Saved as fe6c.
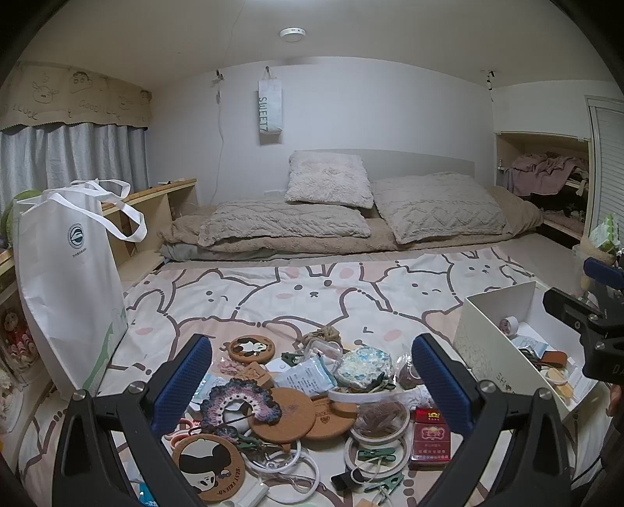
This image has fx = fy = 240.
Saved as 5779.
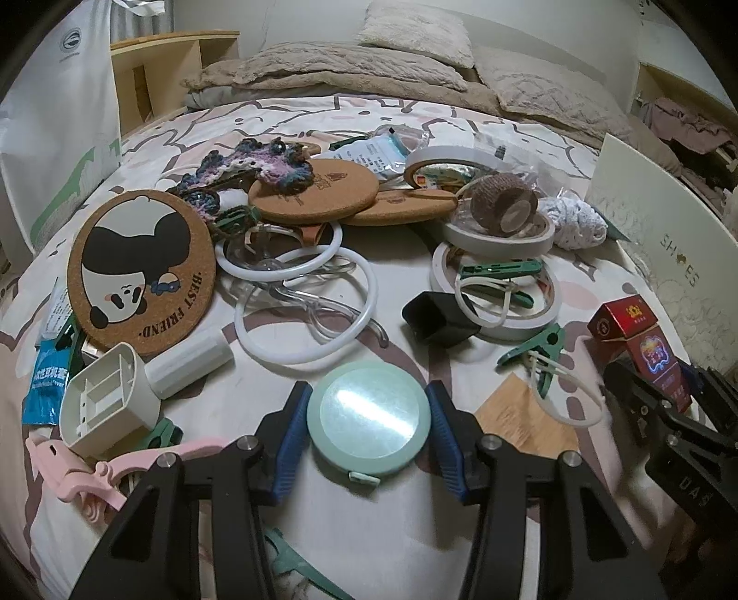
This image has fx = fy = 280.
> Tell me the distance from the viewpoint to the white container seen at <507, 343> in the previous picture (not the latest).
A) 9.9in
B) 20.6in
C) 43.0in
A) 9.9in
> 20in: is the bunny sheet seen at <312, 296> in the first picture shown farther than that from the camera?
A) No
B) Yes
B) Yes
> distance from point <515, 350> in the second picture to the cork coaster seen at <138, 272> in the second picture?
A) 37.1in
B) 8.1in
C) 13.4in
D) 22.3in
B) 8.1in
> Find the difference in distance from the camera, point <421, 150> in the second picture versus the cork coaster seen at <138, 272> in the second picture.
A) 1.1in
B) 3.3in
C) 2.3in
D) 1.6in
C) 2.3in
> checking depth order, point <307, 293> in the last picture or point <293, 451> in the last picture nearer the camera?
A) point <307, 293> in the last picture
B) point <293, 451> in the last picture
B) point <293, 451> in the last picture
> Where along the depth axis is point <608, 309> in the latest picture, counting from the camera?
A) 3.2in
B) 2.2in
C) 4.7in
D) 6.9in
C) 4.7in
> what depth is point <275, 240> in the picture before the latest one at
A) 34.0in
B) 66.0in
A) 34.0in
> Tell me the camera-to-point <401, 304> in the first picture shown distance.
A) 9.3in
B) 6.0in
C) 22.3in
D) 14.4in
C) 22.3in
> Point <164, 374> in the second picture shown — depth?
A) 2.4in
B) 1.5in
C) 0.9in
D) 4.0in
D) 4.0in
